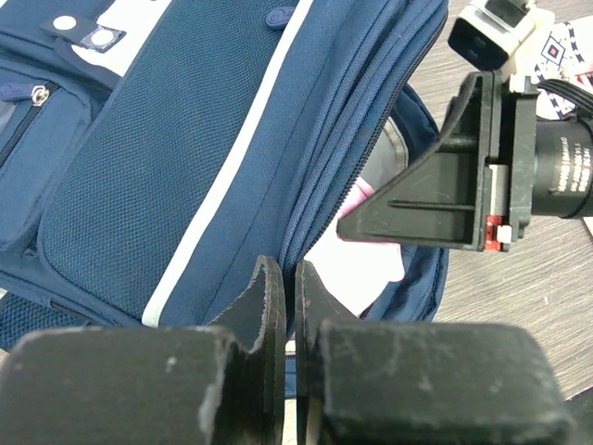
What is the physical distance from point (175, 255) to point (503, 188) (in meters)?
0.179

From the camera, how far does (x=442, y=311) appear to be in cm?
37.3

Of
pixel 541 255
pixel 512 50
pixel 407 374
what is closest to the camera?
pixel 407 374

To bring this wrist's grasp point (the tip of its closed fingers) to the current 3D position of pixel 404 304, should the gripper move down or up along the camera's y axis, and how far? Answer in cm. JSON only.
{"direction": "down", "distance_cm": 4.5}

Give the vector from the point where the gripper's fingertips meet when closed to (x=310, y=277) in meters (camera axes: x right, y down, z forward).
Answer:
(0.008, -0.001, -0.029)

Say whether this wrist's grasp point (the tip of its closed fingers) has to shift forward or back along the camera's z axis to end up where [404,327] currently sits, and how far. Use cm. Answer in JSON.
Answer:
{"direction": "back", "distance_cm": 11.5}

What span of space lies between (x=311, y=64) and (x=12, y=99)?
8.01 inches

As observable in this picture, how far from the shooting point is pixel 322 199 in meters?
0.134

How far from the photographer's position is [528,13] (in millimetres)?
207

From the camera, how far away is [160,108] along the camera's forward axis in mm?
190

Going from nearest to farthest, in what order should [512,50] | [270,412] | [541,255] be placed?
[270,412]
[512,50]
[541,255]

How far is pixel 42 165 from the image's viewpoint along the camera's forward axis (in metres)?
0.225

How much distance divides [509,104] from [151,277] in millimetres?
212

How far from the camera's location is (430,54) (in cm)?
45.8

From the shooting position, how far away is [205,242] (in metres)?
0.179

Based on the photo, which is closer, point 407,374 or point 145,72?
point 407,374

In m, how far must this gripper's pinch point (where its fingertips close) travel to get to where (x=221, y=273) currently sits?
0.044

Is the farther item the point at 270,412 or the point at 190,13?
the point at 190,13

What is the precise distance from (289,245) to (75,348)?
0.104 meters

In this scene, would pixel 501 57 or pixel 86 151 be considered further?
pixel 501 57

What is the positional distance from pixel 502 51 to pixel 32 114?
0.971 feet

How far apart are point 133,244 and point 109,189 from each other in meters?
0.030

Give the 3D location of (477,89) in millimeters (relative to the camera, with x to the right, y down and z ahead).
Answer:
(100, -75, 199)

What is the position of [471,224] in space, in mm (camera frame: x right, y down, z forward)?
(98, 0, 203)

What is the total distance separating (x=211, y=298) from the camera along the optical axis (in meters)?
0.178

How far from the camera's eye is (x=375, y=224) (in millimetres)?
223

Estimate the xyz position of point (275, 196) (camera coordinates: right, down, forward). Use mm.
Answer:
(-10, -13, 171)
